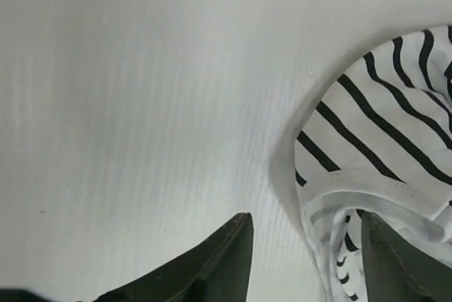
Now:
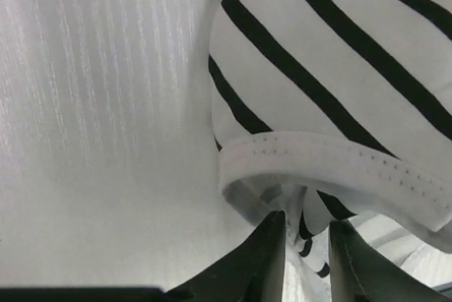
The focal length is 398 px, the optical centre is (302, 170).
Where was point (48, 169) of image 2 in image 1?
[203, 188]
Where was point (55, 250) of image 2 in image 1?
[188, 239]
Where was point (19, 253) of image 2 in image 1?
[170, 236]
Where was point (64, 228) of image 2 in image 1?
[198, 226]
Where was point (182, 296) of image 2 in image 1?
on the gripper
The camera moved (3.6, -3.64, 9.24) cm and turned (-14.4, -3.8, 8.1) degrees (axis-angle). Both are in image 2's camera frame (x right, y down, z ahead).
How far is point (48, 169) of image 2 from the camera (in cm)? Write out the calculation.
In image 1: (203, 188)
Lens distortion: small
Without the rotation = (203, 188) rotated by (14.4, 3.8, -8.1) degrees = (226, 100)
Disparity in x = 226 - 48 = 178 px
Pixels from centre = 226 - 302 = -76 px
Depth = (focal length * move right - pixels from centre * move ahead) / disparity = (398 * 3.6 - (-76) * 9.24) / 178 = (1432.8 - (-702.24)) / 178 = 2135.04 / 178 = 12.0 cm
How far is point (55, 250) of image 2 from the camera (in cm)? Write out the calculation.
In image 1: (188, 239)
Lens distortion: small
Without the rotation = (188, 239) rotated by (14.4, 3.8, -8.1) degrees = (221, 151)
Disparity in x = 221 - 55 = 166 px
Pixels from centre = 221 - 302 = -81 px
Depth = (focal length * move right - pixels from centre * move ahead) / disparity = (398 * 3.6 - (-81) * 9.24) / 166 = (1432.8 - (-748.44)) / 166 = 2181.24 / 166 = 13.1 cm
